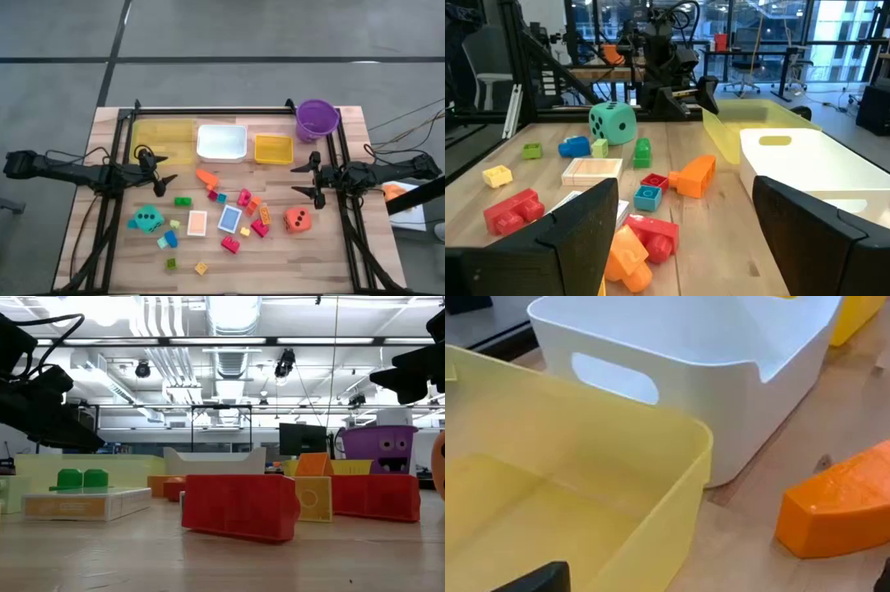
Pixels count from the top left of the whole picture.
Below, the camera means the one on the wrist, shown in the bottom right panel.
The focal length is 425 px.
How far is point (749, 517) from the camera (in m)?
0.227
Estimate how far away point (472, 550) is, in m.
0.211
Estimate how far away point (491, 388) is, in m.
0.234
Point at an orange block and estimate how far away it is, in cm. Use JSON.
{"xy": [872, 498], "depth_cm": 19.9}
